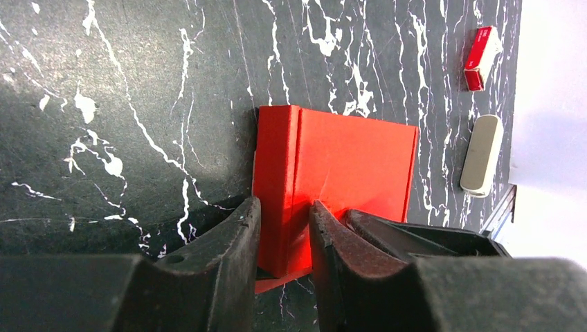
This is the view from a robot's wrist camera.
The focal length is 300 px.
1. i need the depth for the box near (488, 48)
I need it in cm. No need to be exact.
About 35 cm
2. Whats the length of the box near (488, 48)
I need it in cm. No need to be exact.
About 8 cm
